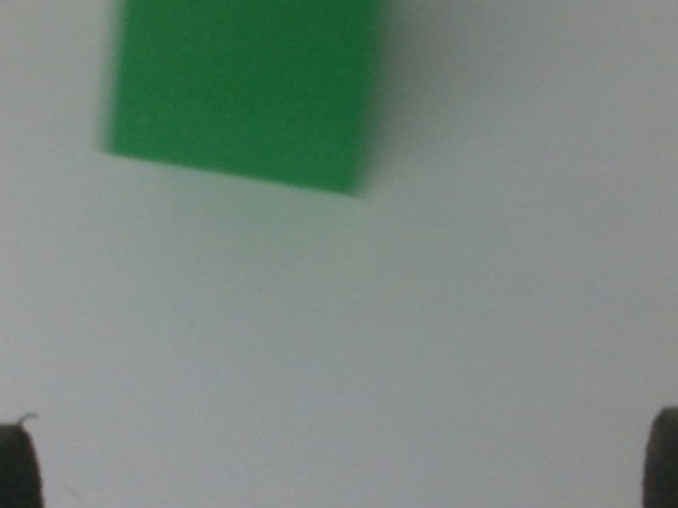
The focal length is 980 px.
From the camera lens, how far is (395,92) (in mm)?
232

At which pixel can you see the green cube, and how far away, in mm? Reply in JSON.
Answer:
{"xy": [247, 40], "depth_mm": 185}

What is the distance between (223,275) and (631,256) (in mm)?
97

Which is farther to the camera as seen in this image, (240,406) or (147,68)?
(240,406)

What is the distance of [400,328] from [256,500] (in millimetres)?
54

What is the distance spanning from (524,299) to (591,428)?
3.5cm

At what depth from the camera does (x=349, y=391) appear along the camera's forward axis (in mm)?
237

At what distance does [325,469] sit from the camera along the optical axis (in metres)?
0.238

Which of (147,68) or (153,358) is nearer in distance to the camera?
(147,68)

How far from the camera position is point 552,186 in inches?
9.19

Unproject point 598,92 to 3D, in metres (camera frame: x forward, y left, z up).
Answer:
(0.232, -0.061, 0.038)

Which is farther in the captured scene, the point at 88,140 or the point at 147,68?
the point at 88,140

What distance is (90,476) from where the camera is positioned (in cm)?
23.7

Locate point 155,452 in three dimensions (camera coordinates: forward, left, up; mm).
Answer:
(237, 44, -48)

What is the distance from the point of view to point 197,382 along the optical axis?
236mm

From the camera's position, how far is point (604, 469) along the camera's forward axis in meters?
0.238

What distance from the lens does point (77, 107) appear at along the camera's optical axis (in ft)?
0.761

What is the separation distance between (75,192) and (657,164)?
13.7 centimetres
